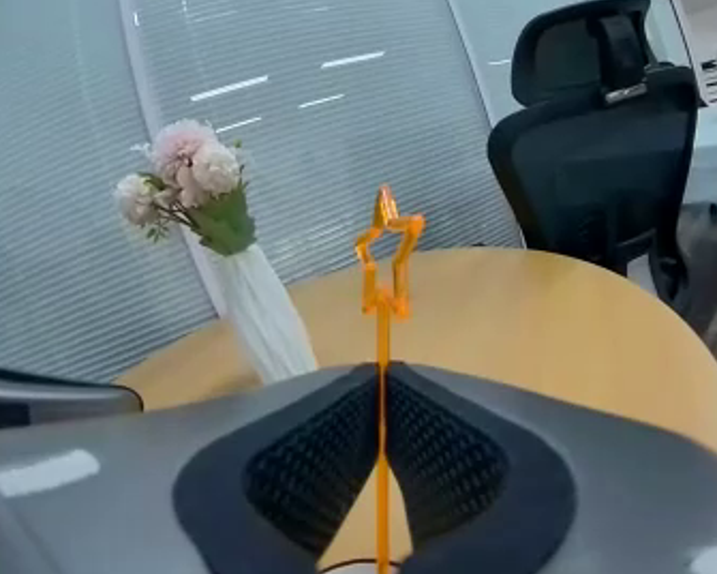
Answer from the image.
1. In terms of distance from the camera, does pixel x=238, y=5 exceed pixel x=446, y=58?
no
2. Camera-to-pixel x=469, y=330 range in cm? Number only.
44.7
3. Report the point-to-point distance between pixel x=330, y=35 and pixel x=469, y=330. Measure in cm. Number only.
93.3
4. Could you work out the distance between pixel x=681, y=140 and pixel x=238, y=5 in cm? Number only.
121.9
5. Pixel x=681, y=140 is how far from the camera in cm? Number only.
45.0
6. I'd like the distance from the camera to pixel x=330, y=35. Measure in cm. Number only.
79.8
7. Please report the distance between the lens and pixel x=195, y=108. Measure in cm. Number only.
75.3
